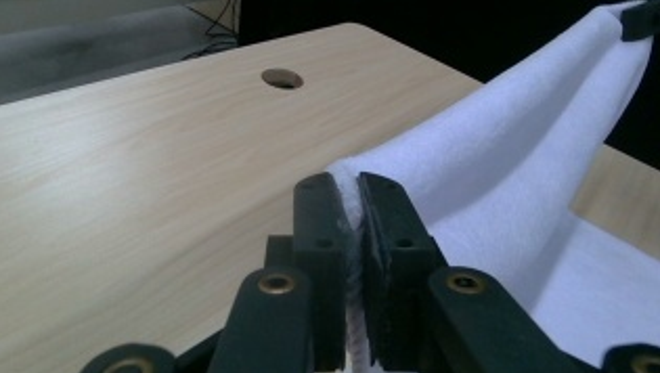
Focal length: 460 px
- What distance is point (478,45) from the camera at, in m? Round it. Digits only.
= 1.25
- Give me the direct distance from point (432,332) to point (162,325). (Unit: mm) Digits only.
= 228
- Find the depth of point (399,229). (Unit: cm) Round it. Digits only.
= 9
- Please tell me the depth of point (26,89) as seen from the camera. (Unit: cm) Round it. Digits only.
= 143
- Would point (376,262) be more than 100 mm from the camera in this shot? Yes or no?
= No
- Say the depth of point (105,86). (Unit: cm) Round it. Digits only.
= 43
